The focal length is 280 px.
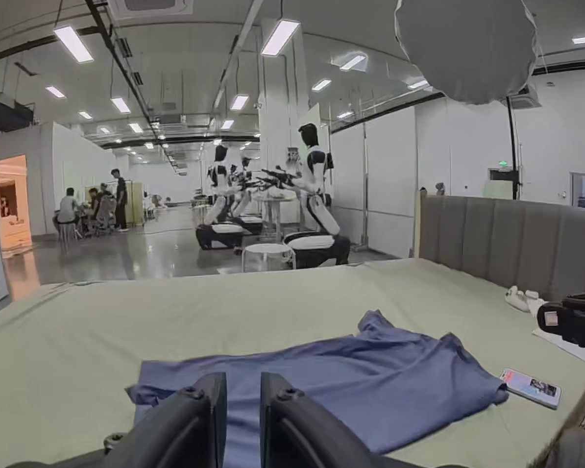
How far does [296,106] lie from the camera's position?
6352 mm

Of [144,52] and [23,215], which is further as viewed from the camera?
[144,52]

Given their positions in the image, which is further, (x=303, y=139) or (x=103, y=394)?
(x=303, y=139)

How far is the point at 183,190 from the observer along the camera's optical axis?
755.4cm

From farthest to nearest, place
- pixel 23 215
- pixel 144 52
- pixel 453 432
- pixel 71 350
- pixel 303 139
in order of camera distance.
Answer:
pixel 144 52 > pixel 23 215 > pixel 303 139 > pixel 71 350 > pixel 453 432

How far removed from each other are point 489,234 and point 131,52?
8.621m

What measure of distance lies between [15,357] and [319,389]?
27.31 inches

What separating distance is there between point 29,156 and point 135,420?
26.173ft

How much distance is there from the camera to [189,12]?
279.1cm

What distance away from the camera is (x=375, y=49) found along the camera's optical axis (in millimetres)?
7052

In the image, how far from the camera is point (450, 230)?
1.260 meters

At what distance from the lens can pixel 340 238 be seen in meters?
2.978

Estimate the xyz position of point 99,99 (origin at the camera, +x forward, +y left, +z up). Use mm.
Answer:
(6179, 5400, 4110)

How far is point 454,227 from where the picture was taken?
4.035ft

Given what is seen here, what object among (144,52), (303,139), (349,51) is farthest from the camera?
(349,51)

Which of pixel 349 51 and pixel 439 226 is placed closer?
pixel 439 226

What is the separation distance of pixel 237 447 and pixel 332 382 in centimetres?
21.9

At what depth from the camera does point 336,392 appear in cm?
43.1

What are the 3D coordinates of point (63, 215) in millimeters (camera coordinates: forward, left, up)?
(5067, 5368, 550)

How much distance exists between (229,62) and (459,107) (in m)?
6.386

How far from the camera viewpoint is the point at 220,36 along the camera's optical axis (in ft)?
19.279

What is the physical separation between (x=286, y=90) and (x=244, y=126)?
2.428 meters

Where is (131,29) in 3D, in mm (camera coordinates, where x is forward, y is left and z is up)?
(4830, 3613, 5171)
